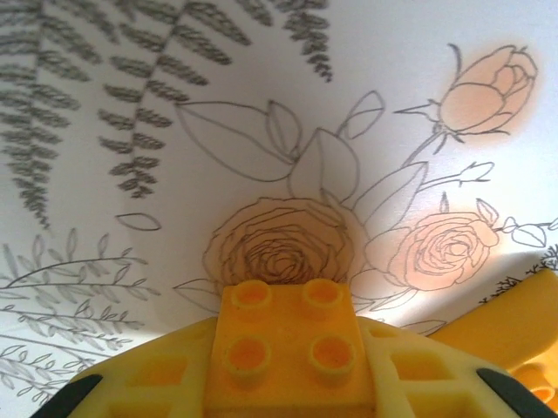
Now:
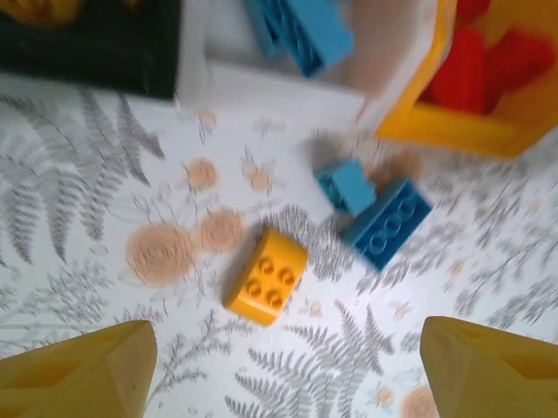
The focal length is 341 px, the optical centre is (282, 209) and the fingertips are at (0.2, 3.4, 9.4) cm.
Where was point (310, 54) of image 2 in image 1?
out of view
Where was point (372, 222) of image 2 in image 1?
out of view
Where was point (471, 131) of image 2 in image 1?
out of view
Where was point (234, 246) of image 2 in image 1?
[448, 288]
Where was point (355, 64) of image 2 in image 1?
out of view
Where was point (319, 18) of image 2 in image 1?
out of view
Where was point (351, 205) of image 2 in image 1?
out of view
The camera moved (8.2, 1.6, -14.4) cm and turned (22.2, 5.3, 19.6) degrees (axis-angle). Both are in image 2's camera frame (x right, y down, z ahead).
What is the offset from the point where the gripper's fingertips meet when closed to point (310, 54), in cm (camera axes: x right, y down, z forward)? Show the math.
In image 1: out of view, so can't triangulate
Estimated depth ≈ 18.5 cm
Right of the camera = (x − centre x) × depth / focal length = (310 − 282) × 18.5 / 341 = 1.5 cm
Down from the camera = (y − centre y) × depth / focal length = (54 − 209) × 18.5 / 341 = -8.4 cm
Offset = (right, down, depth) − fingertips = (1.5, -8.4, 18.5) − (0.2, 3.4, 9.4) = (1.3, -11.8, 9.1) cm
Between the fingers? no
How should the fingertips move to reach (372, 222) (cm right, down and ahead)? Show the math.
In image 1: out of view, so can't triangulate
Estimated depth ≈ 23.2 cm
Right of the camera = (x − centre x) × depth / focal length = (372 − 282) × 23.2 / 341 = 6.1 cm
Down from the camera = (y − centre y) × depth / focal length = (222 − 209) × 23.2 / 341 = 0.9 cm
Offset = (right, down, depth) − fingertips = (6.1, 0.9, 23.2) − (0.2, 3.4, 9.4) = (5.9, -2.5, 13.8) cm
Between the fingers? no
